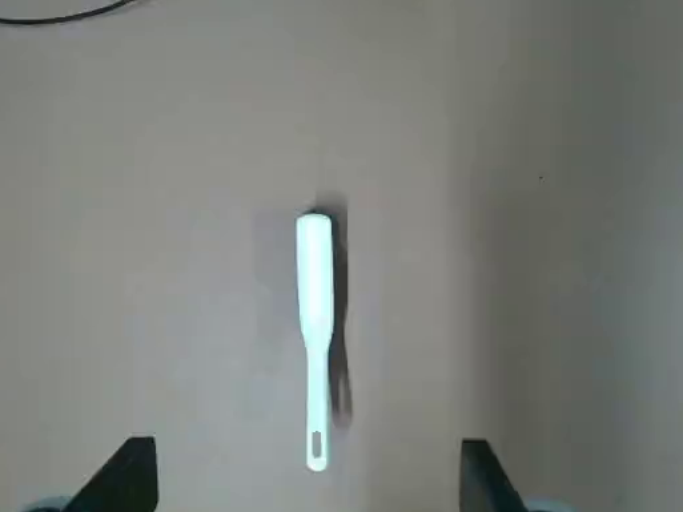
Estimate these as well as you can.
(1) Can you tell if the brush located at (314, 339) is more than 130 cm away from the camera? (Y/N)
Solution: N.
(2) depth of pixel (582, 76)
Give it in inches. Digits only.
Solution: 23.0
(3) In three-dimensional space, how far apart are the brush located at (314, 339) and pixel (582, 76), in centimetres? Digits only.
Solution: 41.9
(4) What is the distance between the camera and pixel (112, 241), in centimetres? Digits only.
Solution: 63.4
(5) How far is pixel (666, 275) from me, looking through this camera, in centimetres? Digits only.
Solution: 58.7
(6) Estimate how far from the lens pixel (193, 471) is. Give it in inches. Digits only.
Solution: 25.2
